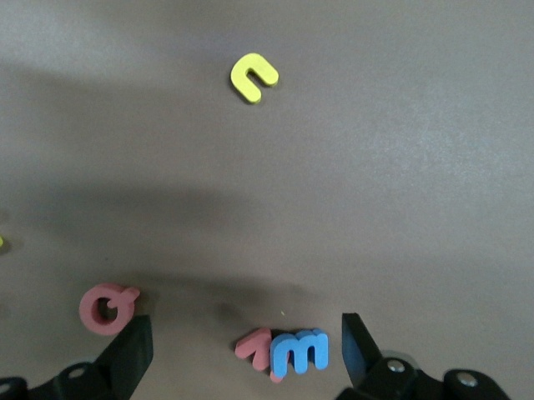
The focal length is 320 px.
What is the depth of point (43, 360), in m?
0.219
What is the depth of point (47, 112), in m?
0.204
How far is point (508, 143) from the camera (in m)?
0.198
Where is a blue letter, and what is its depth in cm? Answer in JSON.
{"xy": [314, 339], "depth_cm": 20.2}
